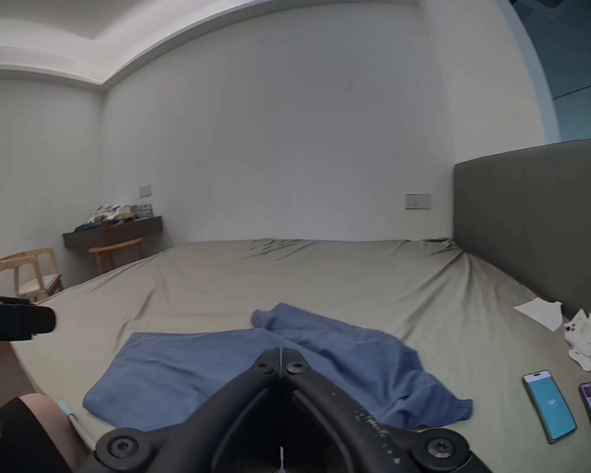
Q1. Is pixel column 349, row 200 more in the foreground than pixel column 473, row 219?
A1. no

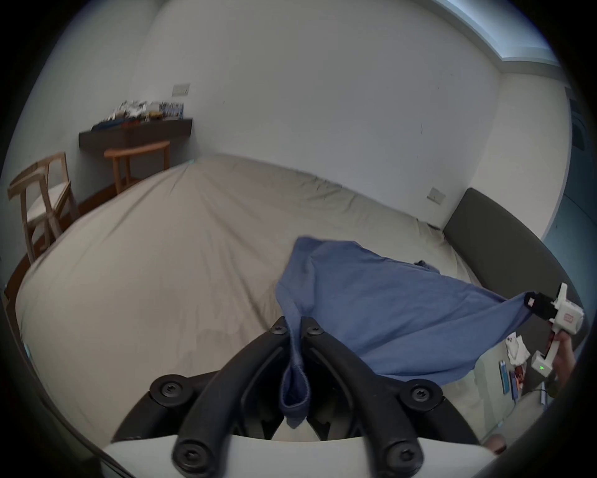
Q2. Is pixel column 342, row 270 more in the foreground than pixel column 213, row 291?
A2. yes

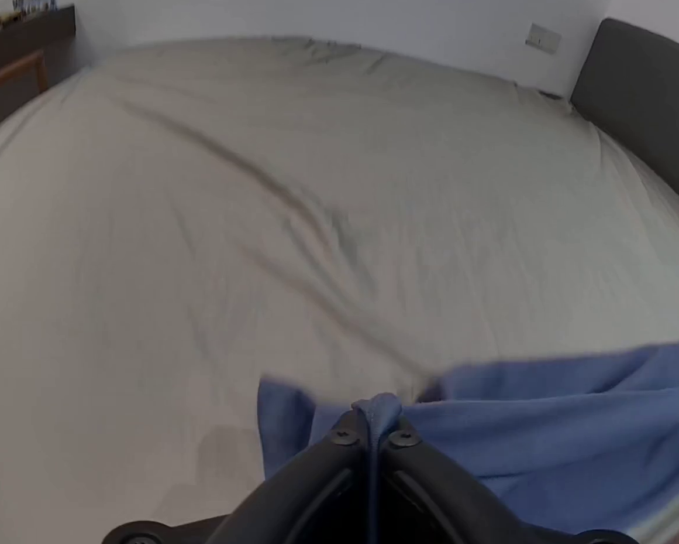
Q3. Is pixel column 574, row 311 more in the foreground than pixel column 523, row 37?
A3. yes

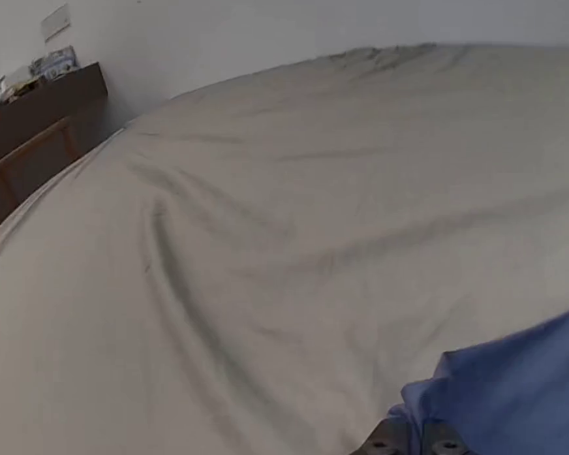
Q4. Is pixel column 220, row 55 more in the foreground than pixel column 378, row 444?
A4. no

